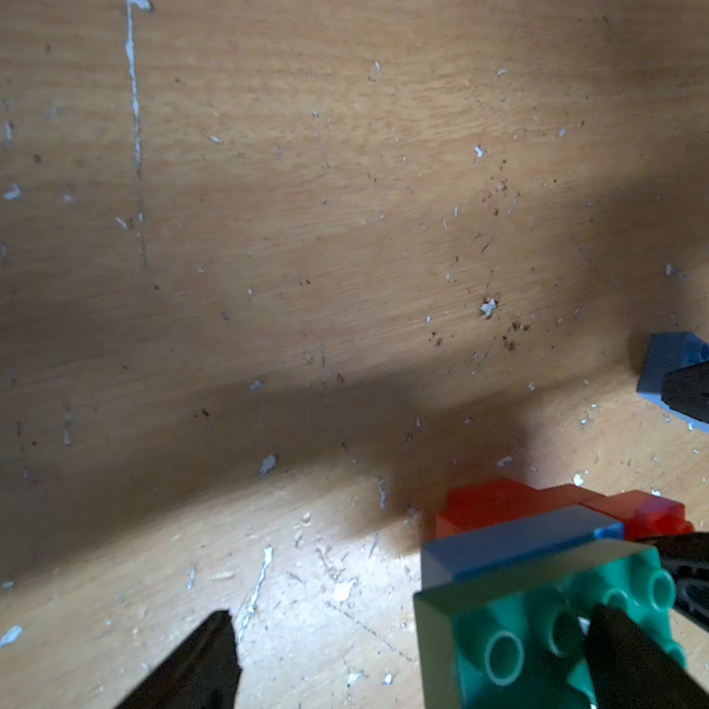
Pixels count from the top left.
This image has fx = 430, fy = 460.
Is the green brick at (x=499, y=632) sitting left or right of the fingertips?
right
